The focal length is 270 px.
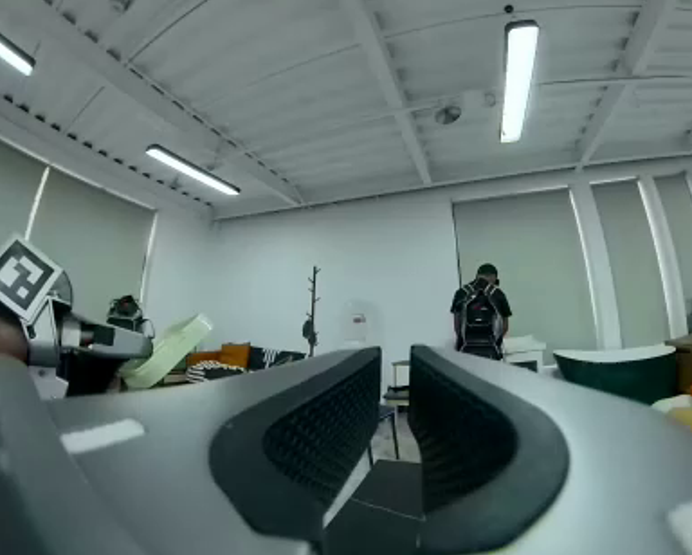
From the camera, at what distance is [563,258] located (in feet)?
8.412

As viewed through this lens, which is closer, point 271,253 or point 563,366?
point 563,366

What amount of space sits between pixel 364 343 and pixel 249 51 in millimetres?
3008

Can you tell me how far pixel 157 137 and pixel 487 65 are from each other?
3.276m

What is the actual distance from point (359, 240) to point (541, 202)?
2.390 metres

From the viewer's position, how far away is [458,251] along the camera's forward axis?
10.108 ft

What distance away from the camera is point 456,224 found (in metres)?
3.121

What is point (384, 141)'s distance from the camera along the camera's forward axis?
2510mm

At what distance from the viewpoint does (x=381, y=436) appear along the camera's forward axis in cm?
248.3

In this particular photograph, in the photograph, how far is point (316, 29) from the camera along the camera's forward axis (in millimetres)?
1284

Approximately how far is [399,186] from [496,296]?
5.900ft

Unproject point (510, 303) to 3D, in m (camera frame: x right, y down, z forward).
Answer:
(1.836, 0.364, 2.784)

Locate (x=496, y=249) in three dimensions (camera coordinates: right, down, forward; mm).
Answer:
(1760, -278, 2903)

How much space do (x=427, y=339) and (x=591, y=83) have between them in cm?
292.0

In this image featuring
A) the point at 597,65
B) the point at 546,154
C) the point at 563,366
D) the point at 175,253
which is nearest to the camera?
the point at 597,65

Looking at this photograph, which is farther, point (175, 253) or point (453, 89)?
point (175, 253)

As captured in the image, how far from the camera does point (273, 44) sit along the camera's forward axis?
140.3 centimetres

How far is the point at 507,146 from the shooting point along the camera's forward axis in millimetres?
2405

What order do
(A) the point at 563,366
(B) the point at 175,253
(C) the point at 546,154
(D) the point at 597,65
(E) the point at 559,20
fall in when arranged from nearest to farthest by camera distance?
1. (E) the point at 559,20
2. (D) the point at 597,65
3. (A) the point at 563,366
4. (C) the point at 546,154
5. (B) the point at 175,253

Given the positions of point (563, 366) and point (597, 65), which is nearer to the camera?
point (597, 65)

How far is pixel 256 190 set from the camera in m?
3.819

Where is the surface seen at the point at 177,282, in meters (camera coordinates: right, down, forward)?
(-2.623, 0.153, 4.118)

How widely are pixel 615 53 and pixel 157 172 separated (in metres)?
5.146
